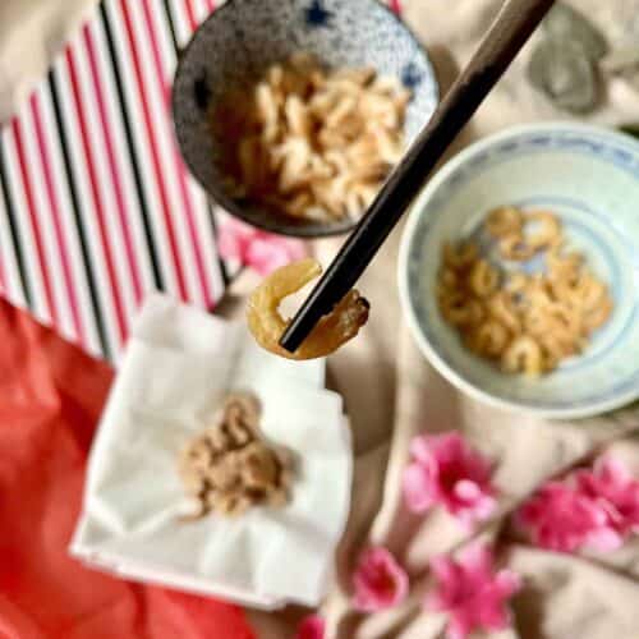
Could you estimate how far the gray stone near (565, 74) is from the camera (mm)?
I'd estimate 598 millimeters.

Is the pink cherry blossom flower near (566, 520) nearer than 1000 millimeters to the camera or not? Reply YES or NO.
YES

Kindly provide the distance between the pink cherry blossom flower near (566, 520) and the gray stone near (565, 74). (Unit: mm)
Roughly 175 millimeters in a straight line.

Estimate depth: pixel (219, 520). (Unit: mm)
Pixel (219, 520) sits about 592 millimeters away.

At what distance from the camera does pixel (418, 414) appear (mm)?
Around 591 millimeters.

